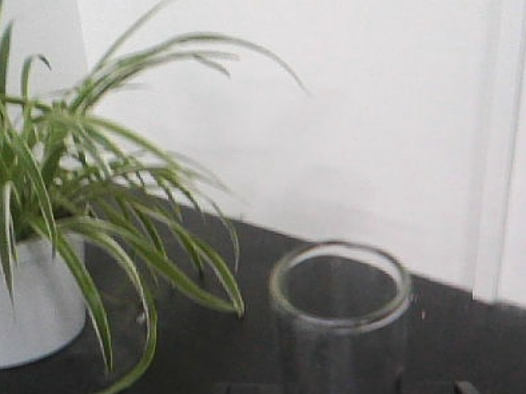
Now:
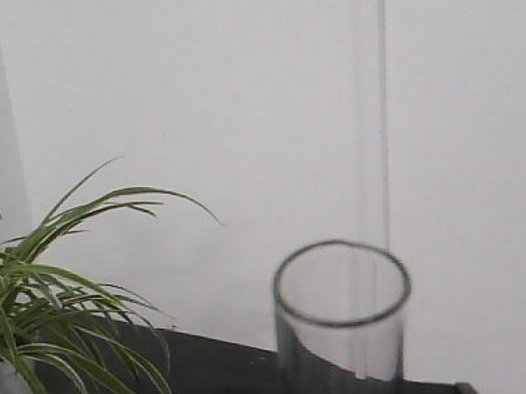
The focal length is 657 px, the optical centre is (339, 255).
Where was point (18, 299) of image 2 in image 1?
[62, 163]
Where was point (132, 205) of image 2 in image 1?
[202, 56]
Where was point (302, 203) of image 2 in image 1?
[412, 73]
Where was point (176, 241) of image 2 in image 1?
[253, 113]
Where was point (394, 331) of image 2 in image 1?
moved
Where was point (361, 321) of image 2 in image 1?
moved
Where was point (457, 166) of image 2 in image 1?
out of view
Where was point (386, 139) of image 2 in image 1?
out of view
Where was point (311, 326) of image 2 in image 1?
moved
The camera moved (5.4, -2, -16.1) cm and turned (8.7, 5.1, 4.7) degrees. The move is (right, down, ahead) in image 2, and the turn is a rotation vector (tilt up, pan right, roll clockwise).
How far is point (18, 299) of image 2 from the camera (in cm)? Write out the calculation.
Match in image 1: (62, 163)
Lens distortion: small
With the camera's turn undone = (62, 163) rotated by (-8.7, -5.1, -4.7) degrees = (-10, 288)
Disparity in x = -10 - 18 = -28 px
Pixels from centre = -10 - 339 = -349 px
Depth = (focal length × move right - pixels from centre × move ahead) / disparity = (657 × 5.4 - (-349) × (-16.1)) / (-28) = (3547.8 - 5618.9) / (-28) = -2071.1 / (-28) = 74.0 cm
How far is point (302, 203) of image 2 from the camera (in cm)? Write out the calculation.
Match in image 1: (412, 73)
Lens distortion: small
With the camera's turn undone = (412, 73) rotated by (-8.7, -5.1, -4.7) degrees = (341, 175)
Disparity in x = 341 - 302 = 39 px
Pixels from centre = 341 - 339 = 2 px
Depth = (focal length × move right - pixels from centre × move ahead) / disparity = (657 × 5.4 - 2 × (-16.1)) / 39 = (3547.8 - (-32.2)) / 39 = 3580 / 39 = 91.8 cm
